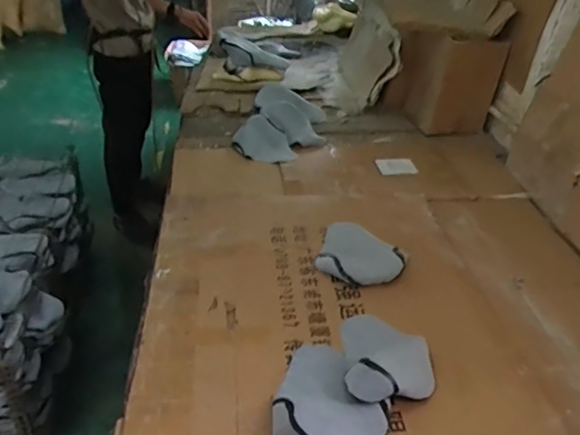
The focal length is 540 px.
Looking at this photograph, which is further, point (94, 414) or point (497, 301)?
point (94, 414)

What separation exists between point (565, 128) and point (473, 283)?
2.062ft

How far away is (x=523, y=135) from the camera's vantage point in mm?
1842

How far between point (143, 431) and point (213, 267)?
49.3 centimetres

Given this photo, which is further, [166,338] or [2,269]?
[2,269]

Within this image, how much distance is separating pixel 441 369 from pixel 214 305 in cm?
51.2

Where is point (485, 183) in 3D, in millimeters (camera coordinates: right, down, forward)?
(645, -114, 1772)

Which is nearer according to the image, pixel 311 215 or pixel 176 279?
pixel 176 279

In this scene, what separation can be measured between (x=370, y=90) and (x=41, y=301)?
1.436 m

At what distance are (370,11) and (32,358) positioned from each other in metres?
1.908

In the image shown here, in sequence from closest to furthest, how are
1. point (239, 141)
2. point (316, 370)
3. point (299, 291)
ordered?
point (316, 370) < point (299, 291) < point (239, 141)

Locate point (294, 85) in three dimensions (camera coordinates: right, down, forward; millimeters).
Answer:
(20, -559, 2278)

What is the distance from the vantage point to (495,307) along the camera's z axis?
4.200 ft

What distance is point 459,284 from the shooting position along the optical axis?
132.8cm

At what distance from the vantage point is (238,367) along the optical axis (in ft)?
3.493

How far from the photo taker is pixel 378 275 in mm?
1312

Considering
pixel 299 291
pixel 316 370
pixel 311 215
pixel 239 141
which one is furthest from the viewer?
pixel 239 141

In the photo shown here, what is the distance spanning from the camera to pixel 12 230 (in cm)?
207.0

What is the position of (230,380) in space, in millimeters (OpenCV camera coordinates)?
(-116, 317, 1041)

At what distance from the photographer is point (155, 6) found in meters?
2.232

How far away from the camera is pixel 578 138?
155.7cm

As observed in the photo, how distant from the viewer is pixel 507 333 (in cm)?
119.6

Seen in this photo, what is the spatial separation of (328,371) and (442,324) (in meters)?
0.304
